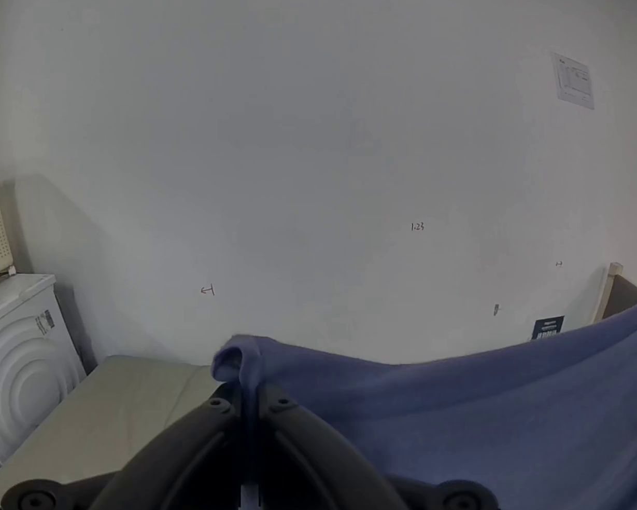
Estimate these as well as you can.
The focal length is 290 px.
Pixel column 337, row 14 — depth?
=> 63.9 centimetres
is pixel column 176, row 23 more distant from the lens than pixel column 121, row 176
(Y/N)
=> N
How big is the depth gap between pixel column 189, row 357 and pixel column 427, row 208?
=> 16.2 centimetres
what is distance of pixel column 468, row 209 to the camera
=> 81.7 centimetres
